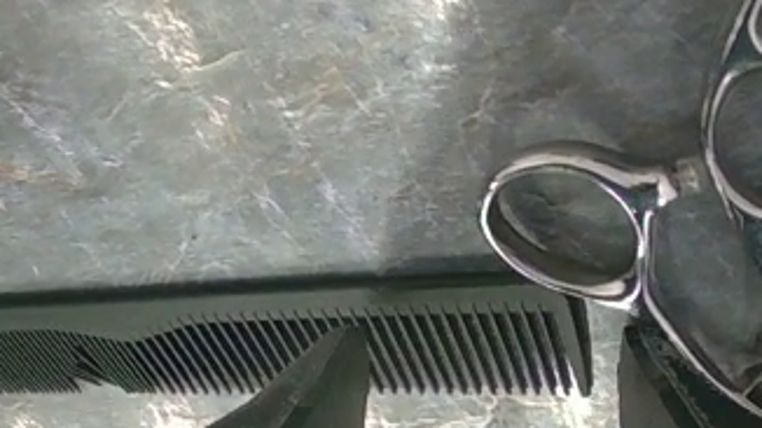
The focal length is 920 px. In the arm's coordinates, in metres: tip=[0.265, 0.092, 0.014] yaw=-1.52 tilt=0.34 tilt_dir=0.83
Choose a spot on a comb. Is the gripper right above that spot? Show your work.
Comb: pixel (470, 335)
Where the gripper would land: (501, 328)
Error right in the picture ≈ -0.006 m
Error up in the picture ≈ -0.004 m
Picture right, in the arm's axes = (cos(yaw), sin(yaw)) = (cos(-1.52), sin(-1.52)) = (0.051, -0.999)
Picture up, in the arm's axes = (-sin(yaw), cos(yaw)) = (0.999, 0.051)
Move = error right · picture right + error up · picture up = -0.006 · (0.051, -0.999) + (-0.004) · (0.999, 0.051) = (-0.004, 0.006) m
Goal = tip + move = (0.265, 0.092) + (-0.004, 0.006) = (0.261, 0.098) m
Distance to move = √((-0.004)² + 0.006²) = 0.007 m
Lined up (within 0.02 m)? 0.007 < 0.02, so yes
